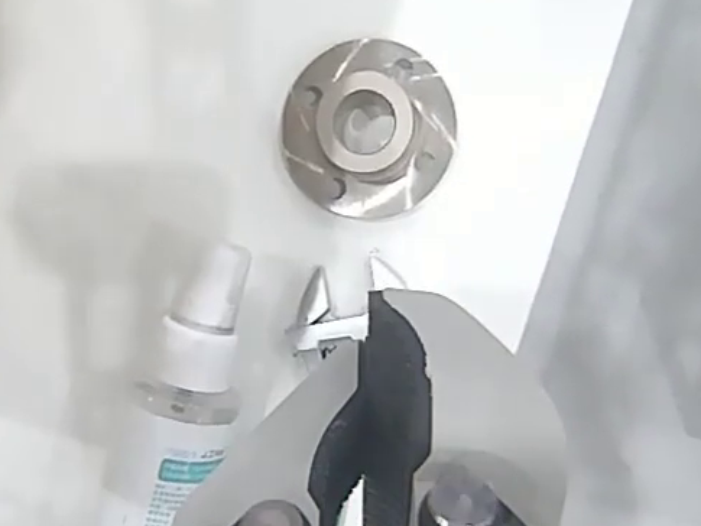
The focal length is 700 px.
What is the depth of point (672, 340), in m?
0.811
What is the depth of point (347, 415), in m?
0.116
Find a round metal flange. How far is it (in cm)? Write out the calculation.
Position in the image: (366, 126)
Edge pixels: (369, 39), (369, 218)
Span in pixels = 218 − 39 = 179 px
Real span ≈ 5.6 cm
Depth = focal length × real span / span in pixels = 700 × 5.6 / 179 = 21.9 cm
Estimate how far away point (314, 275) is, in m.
0.238
